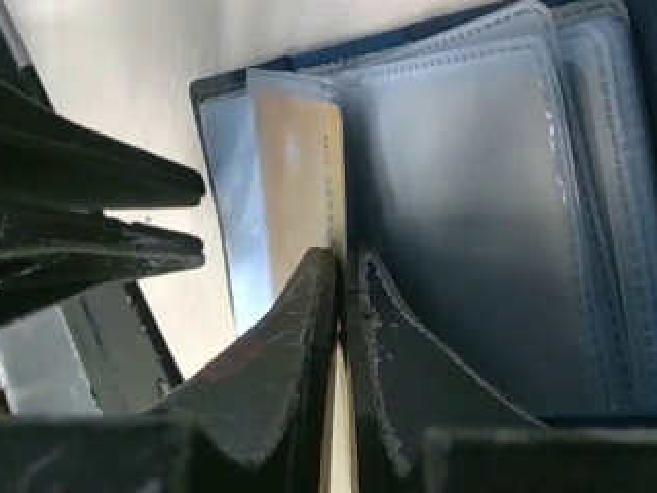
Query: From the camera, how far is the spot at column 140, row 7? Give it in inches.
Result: 9.7 in.
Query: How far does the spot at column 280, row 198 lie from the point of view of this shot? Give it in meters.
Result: 0.176 m.
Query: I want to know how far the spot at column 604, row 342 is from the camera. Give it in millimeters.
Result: 107 mm.
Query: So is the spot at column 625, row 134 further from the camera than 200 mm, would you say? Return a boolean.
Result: False
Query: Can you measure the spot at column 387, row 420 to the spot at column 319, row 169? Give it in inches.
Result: 3.3 in.
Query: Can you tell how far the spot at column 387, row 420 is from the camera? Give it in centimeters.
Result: 7.7 cm.
